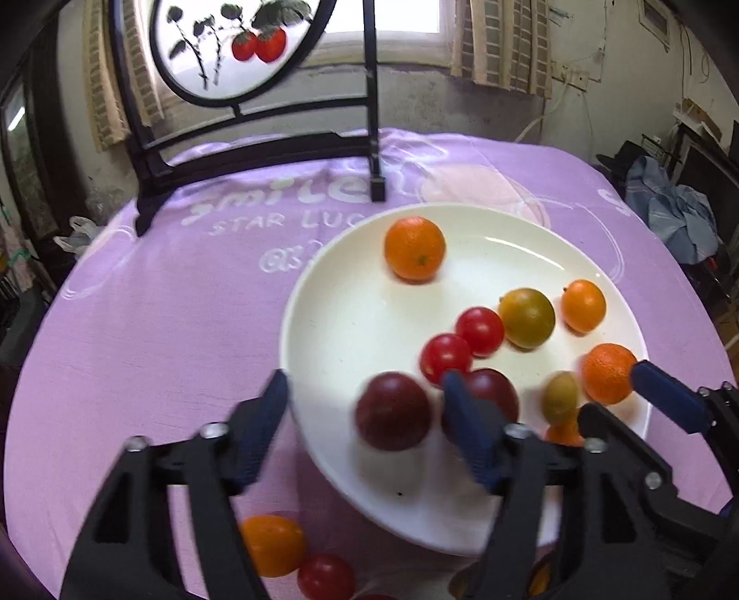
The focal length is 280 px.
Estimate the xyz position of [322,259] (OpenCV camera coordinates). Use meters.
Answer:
(-0.029, -0.030, 0.189)

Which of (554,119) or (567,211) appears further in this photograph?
(554,119)

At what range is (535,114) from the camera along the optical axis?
0.721m

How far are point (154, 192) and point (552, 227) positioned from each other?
0.542 m

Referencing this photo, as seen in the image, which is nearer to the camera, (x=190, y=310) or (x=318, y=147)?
(x=190, y=310)

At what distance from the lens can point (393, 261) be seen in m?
0.196

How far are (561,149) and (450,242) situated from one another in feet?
3.498

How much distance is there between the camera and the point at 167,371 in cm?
17.1

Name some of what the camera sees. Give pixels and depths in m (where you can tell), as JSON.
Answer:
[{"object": "orange tomato", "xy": [273, 545]}, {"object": "dark plum", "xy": [393, 411], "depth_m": 0.109}, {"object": "red tomato", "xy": [326, 577]}]

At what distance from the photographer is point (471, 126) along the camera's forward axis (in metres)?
0.815

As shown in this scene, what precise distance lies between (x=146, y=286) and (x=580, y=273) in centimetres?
40.8

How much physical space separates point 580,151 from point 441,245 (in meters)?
1.185

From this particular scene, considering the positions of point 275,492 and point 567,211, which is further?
point 567,211

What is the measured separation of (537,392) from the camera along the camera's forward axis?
0.150 m

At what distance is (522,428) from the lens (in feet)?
0.238

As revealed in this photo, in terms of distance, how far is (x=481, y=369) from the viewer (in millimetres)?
125

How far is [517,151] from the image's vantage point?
0.378 meters

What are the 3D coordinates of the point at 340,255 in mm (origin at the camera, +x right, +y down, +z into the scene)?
(-18, -35, 200)
